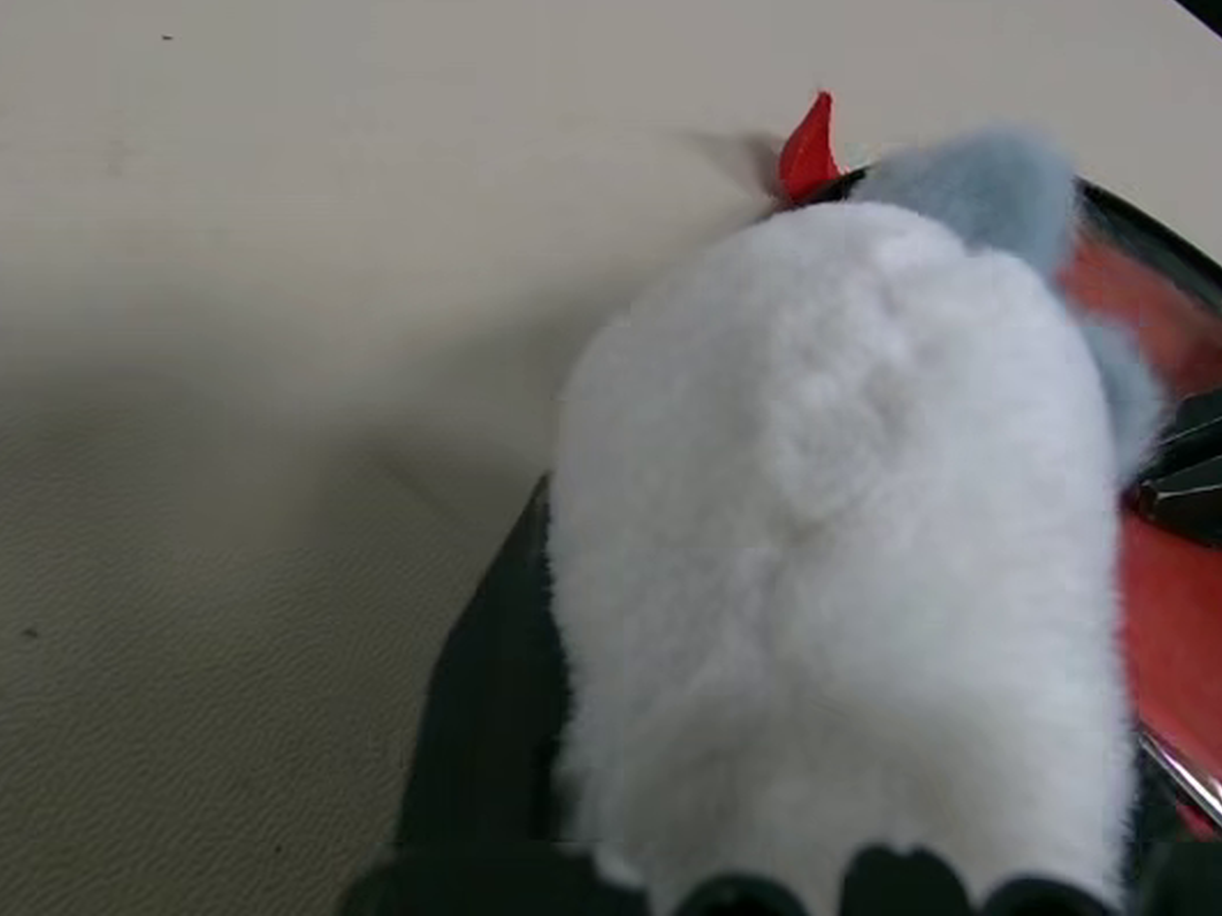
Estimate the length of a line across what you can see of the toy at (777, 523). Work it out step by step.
Real span ~ 4.1 cm
Edge pixels: (551, 523), (1117, 523)
Span in the image = 1117 - 551 = 566 px
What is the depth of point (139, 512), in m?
0.100
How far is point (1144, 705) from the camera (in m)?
0.127
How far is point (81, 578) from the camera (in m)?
0.094
